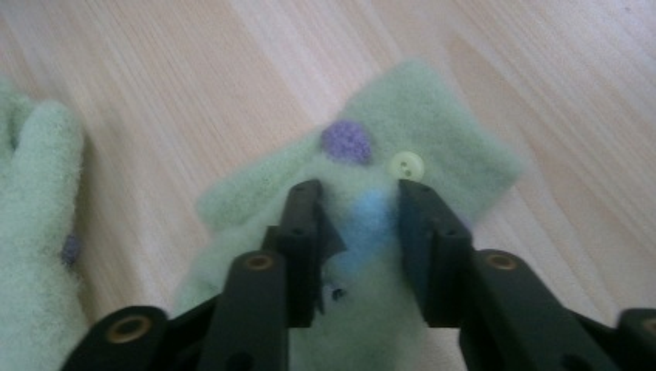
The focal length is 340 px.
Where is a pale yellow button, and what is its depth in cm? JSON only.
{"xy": [406, 167], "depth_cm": 10.1}
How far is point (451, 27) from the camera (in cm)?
13.4
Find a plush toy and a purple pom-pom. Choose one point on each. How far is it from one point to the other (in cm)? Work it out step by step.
Plush toy: pixel (404, 135), depth ≈ 10.5 cm
Purple pom-pom: pixel (345, 138), depth ≈ 9.9 cm
Offset in the image plane ≈ 1.9 cm
Depth offset = 10.5 − 9.9 = 0.6 cm
Straight-line distance = √(offset in the image plane² + depth offset²) = √(1.9² + 0.6²) = 2.0 cm
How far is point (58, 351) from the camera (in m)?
0.094
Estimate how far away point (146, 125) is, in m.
0.129
